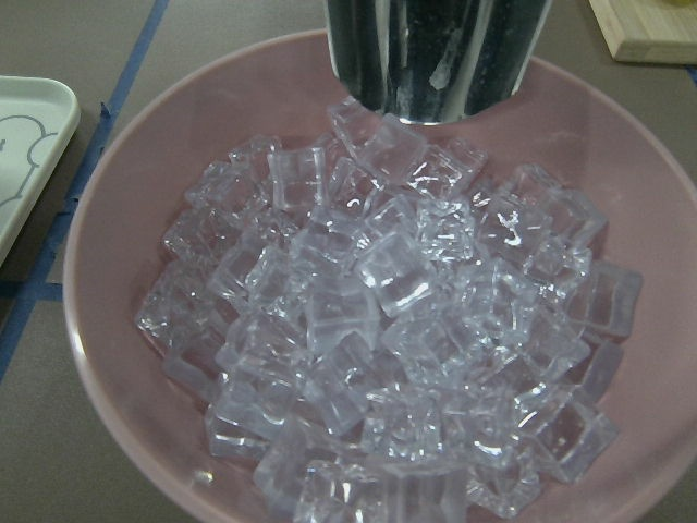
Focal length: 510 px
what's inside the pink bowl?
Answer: clear ice cubes
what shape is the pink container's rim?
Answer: round
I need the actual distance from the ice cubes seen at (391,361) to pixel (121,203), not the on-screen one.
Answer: 0.109 metres.
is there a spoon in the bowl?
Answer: No, there's no spoon in the bowl.
